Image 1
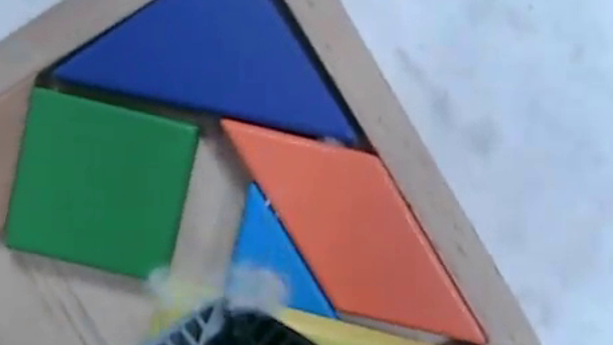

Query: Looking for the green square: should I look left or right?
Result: left
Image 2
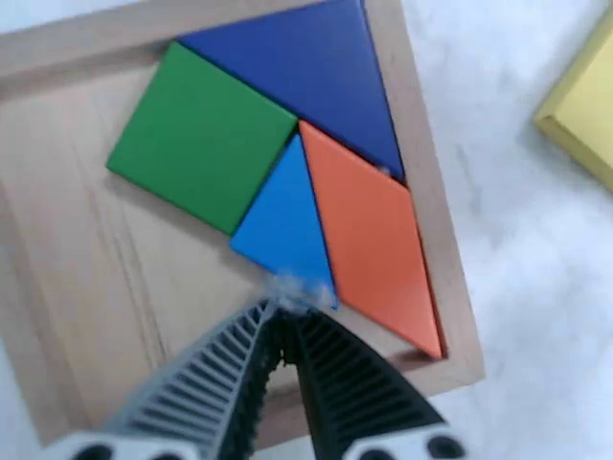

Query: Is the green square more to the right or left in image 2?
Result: left
